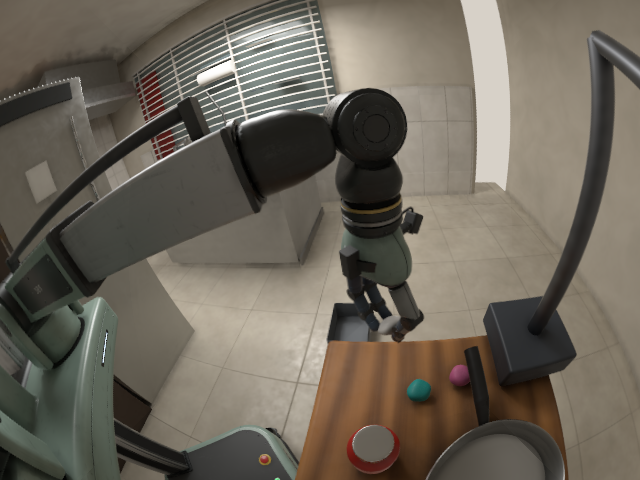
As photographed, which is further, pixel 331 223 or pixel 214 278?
pixel 331 223

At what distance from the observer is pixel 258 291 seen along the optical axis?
73.22 inches

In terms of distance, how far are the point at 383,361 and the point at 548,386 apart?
296 mm

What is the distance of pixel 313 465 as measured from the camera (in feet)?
0.749

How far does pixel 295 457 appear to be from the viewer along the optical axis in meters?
0.732

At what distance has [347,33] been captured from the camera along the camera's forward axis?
1.909 metres

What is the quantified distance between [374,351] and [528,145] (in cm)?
279.0

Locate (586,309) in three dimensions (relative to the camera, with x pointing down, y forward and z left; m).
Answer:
(0.484, 0.914, -1.857)

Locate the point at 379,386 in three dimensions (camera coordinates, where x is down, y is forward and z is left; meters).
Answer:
(0.223, 0.319, -0.091)

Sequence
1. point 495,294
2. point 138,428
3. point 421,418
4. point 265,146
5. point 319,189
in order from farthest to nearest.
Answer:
point 319,189 > point 495,294 > point 138,428 > point 421,418 > point 265,146

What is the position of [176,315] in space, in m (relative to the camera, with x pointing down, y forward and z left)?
(0.518, 1.424, 0.984)

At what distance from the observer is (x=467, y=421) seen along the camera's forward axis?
9.06 inches

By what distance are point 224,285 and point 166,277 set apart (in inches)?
34.52

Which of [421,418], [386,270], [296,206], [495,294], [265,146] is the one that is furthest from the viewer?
[296,206]

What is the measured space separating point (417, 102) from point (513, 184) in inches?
60.21

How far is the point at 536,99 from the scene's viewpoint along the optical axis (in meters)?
1.403

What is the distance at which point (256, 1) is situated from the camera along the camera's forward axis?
177.3 cm

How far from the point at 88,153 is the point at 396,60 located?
2721 mm

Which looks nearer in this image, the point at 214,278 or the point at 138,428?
the point at 138,428

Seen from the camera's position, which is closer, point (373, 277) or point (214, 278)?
point (373, 277)

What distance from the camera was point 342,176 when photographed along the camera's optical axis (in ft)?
0.661

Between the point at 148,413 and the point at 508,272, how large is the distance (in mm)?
2657

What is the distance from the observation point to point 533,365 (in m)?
0.220
